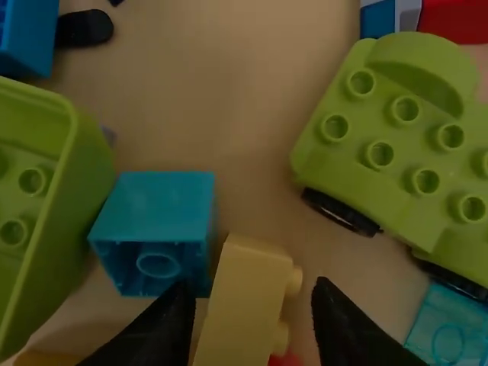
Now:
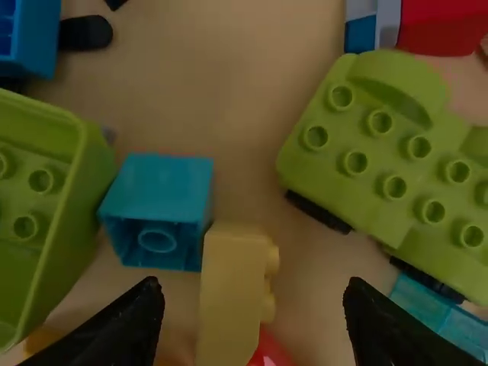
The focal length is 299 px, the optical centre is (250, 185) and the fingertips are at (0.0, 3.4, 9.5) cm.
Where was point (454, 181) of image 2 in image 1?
out of view
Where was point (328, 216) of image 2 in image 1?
[353, 214]
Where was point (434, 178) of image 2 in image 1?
[469, 171]
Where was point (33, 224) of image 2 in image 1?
[22, 230]
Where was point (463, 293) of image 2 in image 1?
out of view
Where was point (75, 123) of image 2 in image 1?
[65, 108]
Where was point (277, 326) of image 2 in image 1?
[294, 350]
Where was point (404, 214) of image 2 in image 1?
[437, 212]
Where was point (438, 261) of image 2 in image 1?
[480, 265]
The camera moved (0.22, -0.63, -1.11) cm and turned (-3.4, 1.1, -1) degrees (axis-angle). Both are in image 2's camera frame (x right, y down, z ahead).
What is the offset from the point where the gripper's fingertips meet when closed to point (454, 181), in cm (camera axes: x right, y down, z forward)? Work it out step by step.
In image 1: out of view, so can't triangulate
Estimated depth ≈ 10.3 cm
Right of the camera = (x − centre x) × depth ÷ focal length = (454 − 250) × 10.3 ÷ 299 = 7.0 cm
Down from the camera = (y − centre y) × depth ÷ focal length = (181 − 185) × 10.3 ÷ 299 = -0.1 cm
From the fingertips = (right, down, depth) − fingertips = (7.0, -0.1, 10.3) − (0.0, 3.4, 9.5) = (7.0, -3.5, 0.8) cm
Between the fingers? no
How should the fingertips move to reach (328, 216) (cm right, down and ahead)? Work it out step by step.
In image 1: (353, 214)
Lens distortion: small
Corrected for the turn = (353, 214) rotated by (3.4, -1.1, 1) degrees = (346, 198)
Disparity in x = 346 − 328 = 18 px
Pixels from centre = 346 − 250 = 96 px
Depth = (focal length × move right − pixels from centre × move ahead) ÷ disparity = (299 × 0.22 − 96 × (-1.11)) ÷ 18 = (65.78 − (-106.56)) ÷ 18 = 172.34 ÷ 18 = 9.6 cm
Right of the camera = (x − centre x) × depth ÷ focal length = (328 − 250) × 9.6 ÷ 299 = 2.5 cm
Down from the camera = (y − centre y) × depth ÷ focal length = (216 − 185) × 9.6 ÷ 299 = 1.0 cm
From the fingertips = (right, down, depth) − fingertips = (2.5, 1.0, 9.6) − (0.0, 3.4, 9.5) = (2.5, -2.4, 0.1) cm
Between the fingers? no
